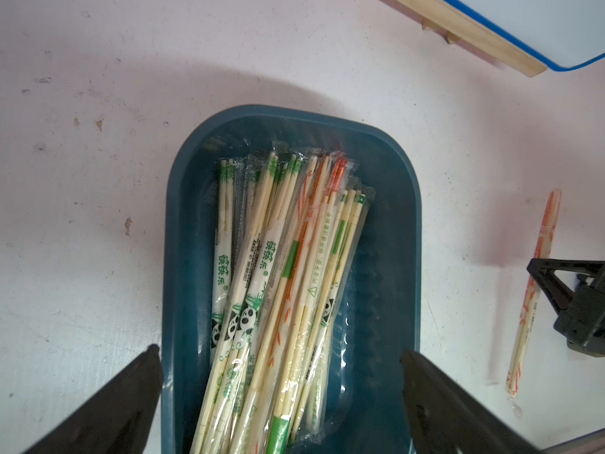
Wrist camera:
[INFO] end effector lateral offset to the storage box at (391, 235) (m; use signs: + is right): 0.088
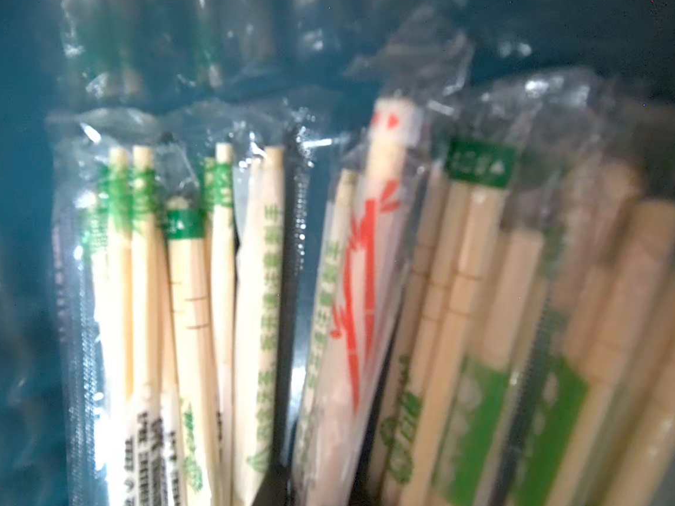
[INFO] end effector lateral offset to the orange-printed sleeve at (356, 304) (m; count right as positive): 0.006
